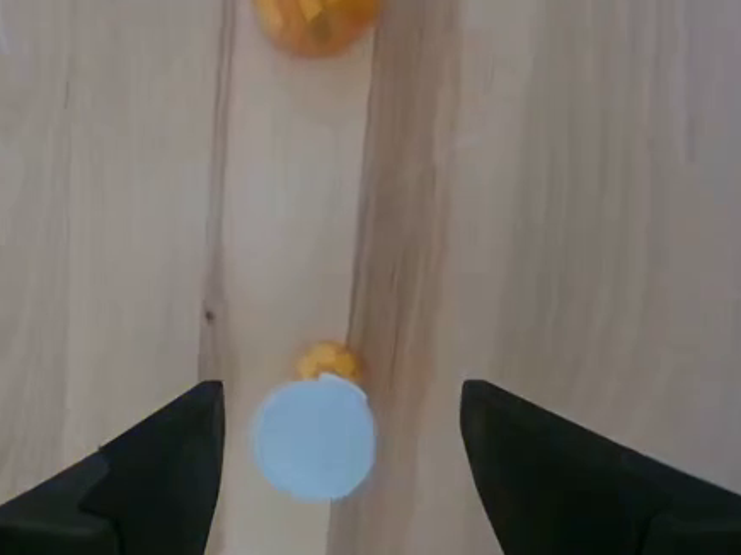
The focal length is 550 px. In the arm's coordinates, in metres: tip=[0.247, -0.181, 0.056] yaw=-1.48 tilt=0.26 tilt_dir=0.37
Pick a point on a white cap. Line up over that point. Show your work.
White cap: at (312, 424)
Going straight down, the gripper lands at: (346, 394)
Gap right in the image ≈ -0.007 m
Gap up in the image ≈ -0.007 m
Image right, in the arm's axes = (cos(yaw), sin(yaw)) = (cos(-1.48), sin(-1.48)) = (0.091, -0.996)
Image up, in the arm's axes = (-sin(yaw), cos(yaw)) = (0.996, 0.091)
Move = gap right × image right + gap up × image up = -0.007 × (0.091, -0.996) + (-0.007) × (0.996, 0.091) = (-0.008, 0.006) m
Target = tip + move = (0.247, -0.181) + (-0.008, 0.006) = (0.239, -0.175) m
Distance to move = √((-0.008)² + 0.006²) = 0.010 m
Lined up to begin with (within 0.02 m)? 0.010 < 0.02, so yes
